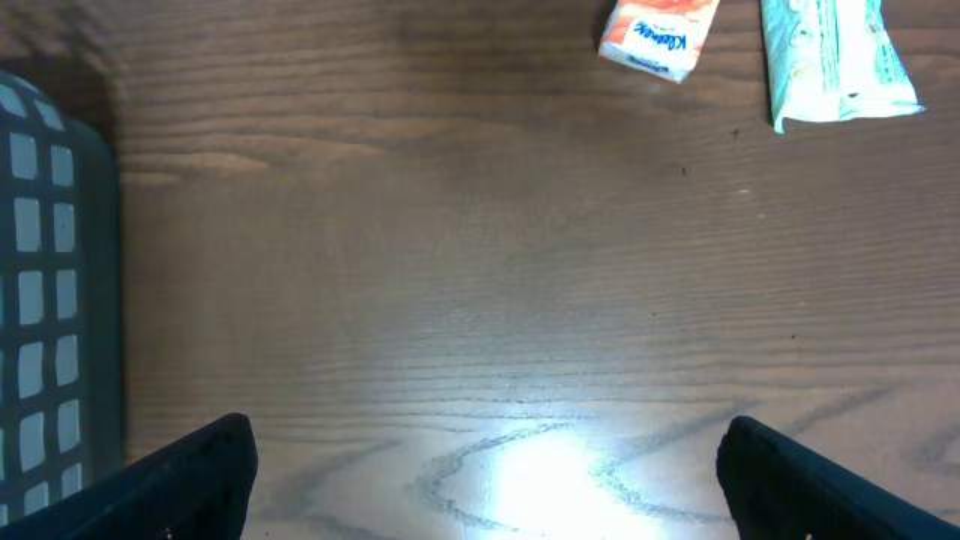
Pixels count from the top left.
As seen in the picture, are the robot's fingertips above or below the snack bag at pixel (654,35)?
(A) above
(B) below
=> (B) below
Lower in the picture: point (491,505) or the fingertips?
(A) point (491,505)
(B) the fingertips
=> (A) point (491,505)
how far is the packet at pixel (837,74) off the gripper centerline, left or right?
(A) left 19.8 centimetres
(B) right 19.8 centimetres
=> (B) right 19.8 centimetres
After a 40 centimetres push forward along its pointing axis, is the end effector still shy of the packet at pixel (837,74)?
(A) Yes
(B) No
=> (B) No
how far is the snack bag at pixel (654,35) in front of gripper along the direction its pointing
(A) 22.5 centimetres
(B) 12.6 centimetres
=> (A) 22.5 centimetres
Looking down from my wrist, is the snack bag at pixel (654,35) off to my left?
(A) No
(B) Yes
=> (A) No
